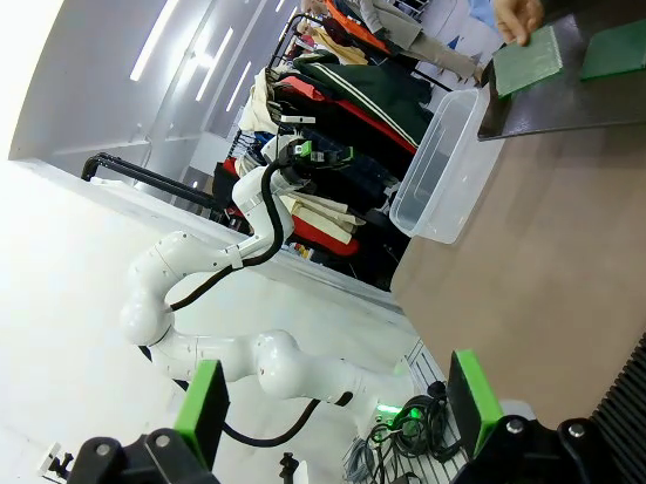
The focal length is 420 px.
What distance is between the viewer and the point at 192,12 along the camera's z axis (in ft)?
11.534

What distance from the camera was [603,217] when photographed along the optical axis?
1.523 feet

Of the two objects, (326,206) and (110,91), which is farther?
(110,91)

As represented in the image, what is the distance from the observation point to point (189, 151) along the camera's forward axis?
6.026m

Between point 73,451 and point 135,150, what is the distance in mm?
2797

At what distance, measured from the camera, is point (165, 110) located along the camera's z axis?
13.966ft

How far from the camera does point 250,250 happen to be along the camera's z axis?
3.204ft

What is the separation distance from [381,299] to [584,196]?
1.860 m

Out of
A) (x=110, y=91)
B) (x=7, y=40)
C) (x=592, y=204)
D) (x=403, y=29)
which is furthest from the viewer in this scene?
(x=403, y=29)

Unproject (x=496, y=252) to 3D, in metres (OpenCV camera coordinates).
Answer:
(0.296, 0.018, 0.683)

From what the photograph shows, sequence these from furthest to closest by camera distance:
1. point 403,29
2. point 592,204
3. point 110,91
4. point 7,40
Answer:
point 403,29 → point 110,91 → point 7,40 → point 592,204

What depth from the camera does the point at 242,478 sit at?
168.8 centimetres

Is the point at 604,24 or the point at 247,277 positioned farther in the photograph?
the point at 247,277

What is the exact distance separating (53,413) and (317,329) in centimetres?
182.7

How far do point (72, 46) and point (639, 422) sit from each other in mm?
2647

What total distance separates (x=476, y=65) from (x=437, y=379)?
307.2cm

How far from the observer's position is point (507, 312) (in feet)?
1.941

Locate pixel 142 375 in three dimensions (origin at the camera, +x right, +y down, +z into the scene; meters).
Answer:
(-0.993, 0.730, 2.104)

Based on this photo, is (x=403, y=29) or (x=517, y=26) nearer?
(x=517, y=26)

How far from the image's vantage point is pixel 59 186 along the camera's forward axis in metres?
1.835

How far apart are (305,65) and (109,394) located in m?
2.083

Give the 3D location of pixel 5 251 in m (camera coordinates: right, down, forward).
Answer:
(-1.769, 0.048, 1.890)

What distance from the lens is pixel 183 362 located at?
35.00 inches
